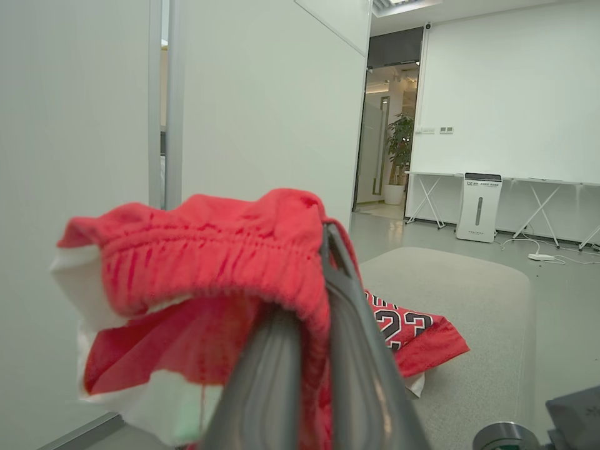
Operator: Please compare the surface at (332, 65) and the surface at (390, 230) and say which is nearer to the camera.
Robot: surface at (332, 65)
